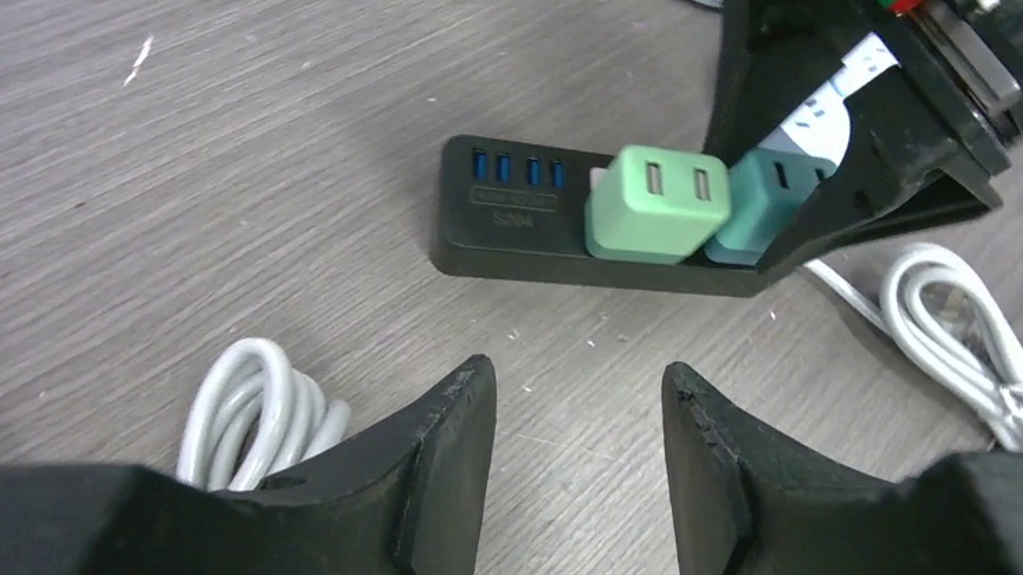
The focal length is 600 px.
Prompt: Give your best guess for how wide the green plug is. Use centimetres. Just the number.
Response: 5.1

Prompt: Nearer to camera: the bare table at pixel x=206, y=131, or the green plug?
Response: green plug

Prompt: If I'm looking through this camera, how far away is the black strip, in centimetres? Just the number.
Response: 22.9

